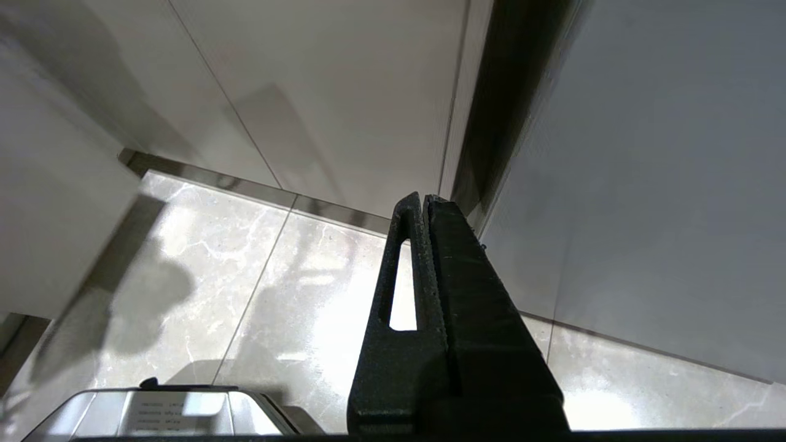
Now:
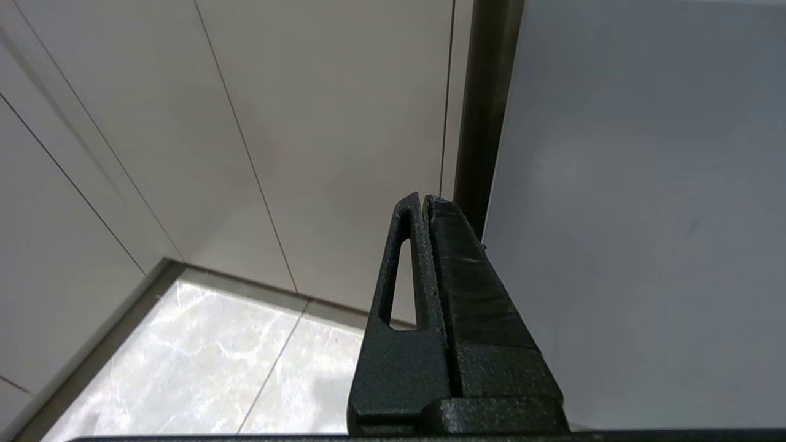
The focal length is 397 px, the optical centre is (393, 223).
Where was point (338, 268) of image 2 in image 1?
[325, 167]
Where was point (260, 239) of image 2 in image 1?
[228, 132]
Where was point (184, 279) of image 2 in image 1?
[156, 169]
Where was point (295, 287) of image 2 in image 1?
[280, 186]
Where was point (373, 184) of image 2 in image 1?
[362, 70]
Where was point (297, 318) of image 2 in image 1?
[286, 213]
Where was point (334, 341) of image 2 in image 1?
[328, 238]
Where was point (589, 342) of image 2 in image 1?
[622, 270]
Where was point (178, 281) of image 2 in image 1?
[149, 172]
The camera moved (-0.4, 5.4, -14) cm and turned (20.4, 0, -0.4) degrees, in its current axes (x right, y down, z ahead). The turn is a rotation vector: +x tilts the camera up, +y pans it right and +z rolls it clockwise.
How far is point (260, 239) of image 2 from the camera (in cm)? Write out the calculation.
Match in image 1: (228, 132)
Lens distortion: small
Without the rotation = (228, 132) rotated by (-20.4, 0, 0.4) degrees = (231, 274)
Parallax in y = 274 − 239 = 35 px
Pixels from centre = 274 − 223 = 51 px
Depth = (focal length × move down − pixels from centre × move ahead) ÷ parallax = (397 × 5.4 − 51 × (-14)) ÷ 35 = (2143.8 − (-714)) ÷ 35 = 2857.8 ÷ 35 = 81.7 cm
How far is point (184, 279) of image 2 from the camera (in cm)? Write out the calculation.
Match in image 1: (156, 169)
Lens distortion: small
Without the rotation = (156, 169) rotated by (-20.4, 0, 0.4) degrees = (152, 310)
Parallax in x = 152 − 184 = -32 px
Pixels from centre = 152 − 393 = -241 px
Depth = (focal length × move right − pixels from centre × move ahead) ÷ parallax = (397 × (-0.4) − (-241) × (-14)) ÷ (-32) = (-158.8 − 3374) ÷ (-32) = -3532.8 ÷ (-32) = 110.4 cm
